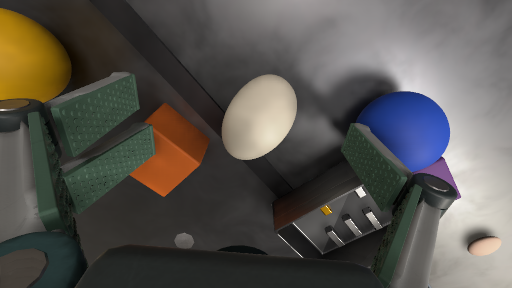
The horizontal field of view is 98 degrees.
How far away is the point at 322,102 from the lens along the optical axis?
20.4 cm

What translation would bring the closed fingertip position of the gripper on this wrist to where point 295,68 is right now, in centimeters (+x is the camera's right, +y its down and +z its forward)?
(4.1, -5.0, 1.4)

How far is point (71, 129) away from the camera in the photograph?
105 millimetres

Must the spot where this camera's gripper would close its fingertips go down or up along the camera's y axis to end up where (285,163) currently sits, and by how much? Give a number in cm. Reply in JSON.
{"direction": "down", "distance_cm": 3.5}

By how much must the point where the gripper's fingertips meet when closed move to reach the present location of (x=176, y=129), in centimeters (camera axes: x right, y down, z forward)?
(-6.1, 0.2, 1.7)

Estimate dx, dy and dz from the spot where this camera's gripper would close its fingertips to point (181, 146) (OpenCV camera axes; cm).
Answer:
(-5.3, 1.6, 0.8)

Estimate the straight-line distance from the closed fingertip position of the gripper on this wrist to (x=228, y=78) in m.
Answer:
0.050

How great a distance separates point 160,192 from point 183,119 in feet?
0.231

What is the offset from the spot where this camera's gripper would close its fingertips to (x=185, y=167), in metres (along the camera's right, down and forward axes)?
(-0.052, 0.034, 0.013)

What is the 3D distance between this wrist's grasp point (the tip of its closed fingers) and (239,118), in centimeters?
1.1

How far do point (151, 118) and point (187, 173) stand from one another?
54 mm

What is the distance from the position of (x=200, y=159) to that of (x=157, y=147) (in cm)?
3.5

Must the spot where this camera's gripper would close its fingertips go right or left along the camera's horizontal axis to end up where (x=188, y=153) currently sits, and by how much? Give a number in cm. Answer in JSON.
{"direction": "left", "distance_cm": 4.8}

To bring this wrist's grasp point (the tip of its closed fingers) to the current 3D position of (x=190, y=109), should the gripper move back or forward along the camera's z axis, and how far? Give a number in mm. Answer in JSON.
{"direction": "forward", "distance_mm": 35}

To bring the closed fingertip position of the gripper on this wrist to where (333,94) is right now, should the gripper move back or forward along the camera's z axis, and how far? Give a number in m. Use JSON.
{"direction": "forward", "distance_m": 0.025}

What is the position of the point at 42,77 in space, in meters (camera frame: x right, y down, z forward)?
(-0.147, -0.046, 0.153)

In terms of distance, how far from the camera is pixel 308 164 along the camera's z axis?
0.239m

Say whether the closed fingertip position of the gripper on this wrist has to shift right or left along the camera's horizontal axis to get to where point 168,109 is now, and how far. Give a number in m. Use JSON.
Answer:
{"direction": "left", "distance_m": 0.071}

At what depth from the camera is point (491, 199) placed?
0.853 ft

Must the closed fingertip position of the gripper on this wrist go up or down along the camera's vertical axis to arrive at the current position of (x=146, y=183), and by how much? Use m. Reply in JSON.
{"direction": "down", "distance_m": 0.049}
